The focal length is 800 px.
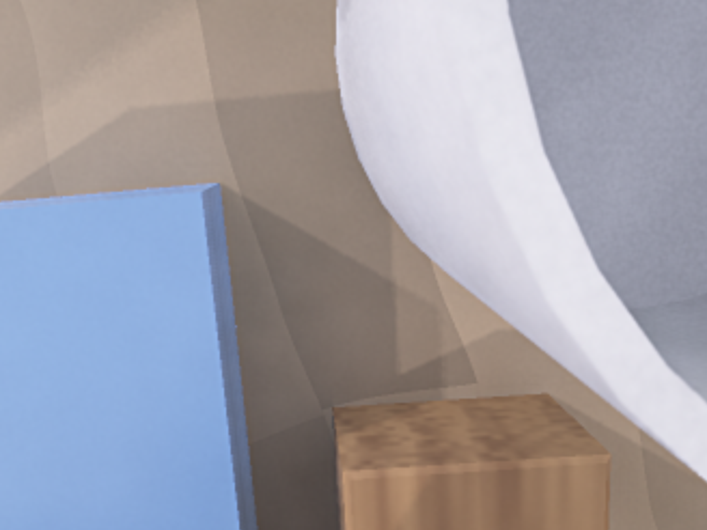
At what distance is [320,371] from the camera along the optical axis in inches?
4.90

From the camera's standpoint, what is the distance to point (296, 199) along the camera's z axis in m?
0.120

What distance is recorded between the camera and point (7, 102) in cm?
11.5

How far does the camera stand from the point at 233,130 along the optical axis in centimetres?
11.8

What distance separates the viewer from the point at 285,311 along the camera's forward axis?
0.402ft

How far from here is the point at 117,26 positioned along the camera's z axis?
115mm

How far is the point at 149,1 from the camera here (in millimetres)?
115

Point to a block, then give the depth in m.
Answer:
(104,481), 0.098 m
